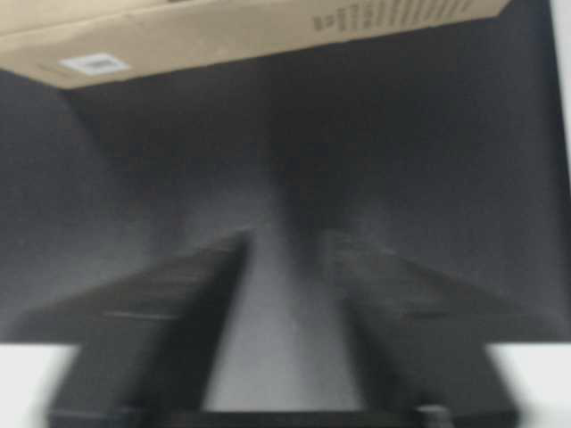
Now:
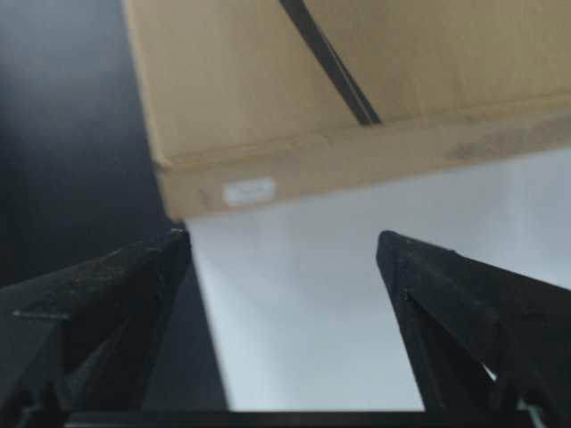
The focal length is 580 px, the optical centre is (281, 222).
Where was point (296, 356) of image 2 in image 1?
out of view
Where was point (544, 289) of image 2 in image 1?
on the gripper
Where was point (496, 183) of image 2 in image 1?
out of view
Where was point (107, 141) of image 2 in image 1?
out of view
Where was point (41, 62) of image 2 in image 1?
out of view
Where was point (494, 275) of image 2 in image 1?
on the gripper
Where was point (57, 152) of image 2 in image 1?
out of view
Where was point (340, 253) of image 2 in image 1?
out of view
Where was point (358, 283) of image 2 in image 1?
out of view
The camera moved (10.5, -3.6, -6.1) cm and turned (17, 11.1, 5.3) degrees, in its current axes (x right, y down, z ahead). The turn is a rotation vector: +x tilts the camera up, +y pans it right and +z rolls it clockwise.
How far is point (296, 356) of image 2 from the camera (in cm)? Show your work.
In image 1: out of view, so can't triangulate
Estimated depth ≈ 33.4 cm
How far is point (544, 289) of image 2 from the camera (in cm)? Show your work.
In image 1: it moves with the camera, so can't triangulate
Estimated depth ≈ 10.0 cm
